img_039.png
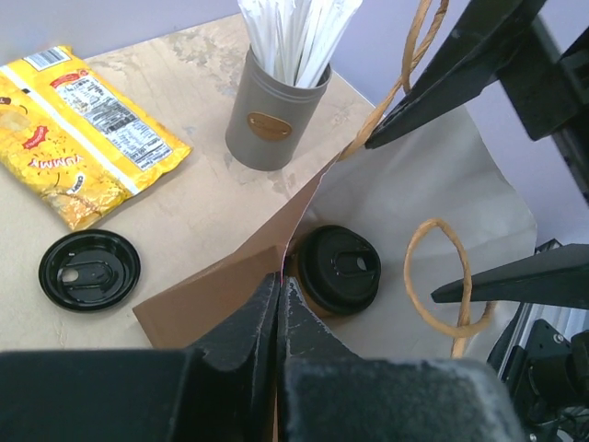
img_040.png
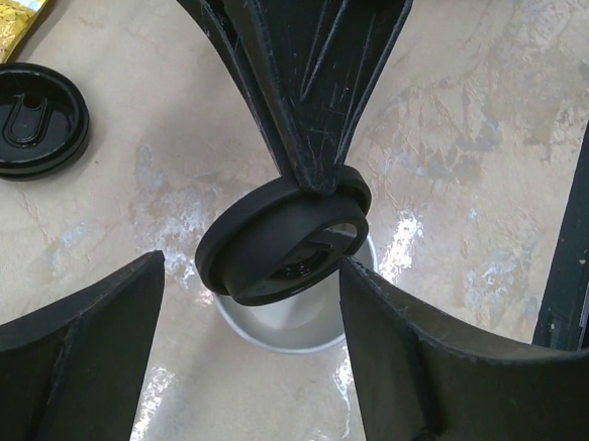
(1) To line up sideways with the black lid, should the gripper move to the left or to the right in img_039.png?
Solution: Left.
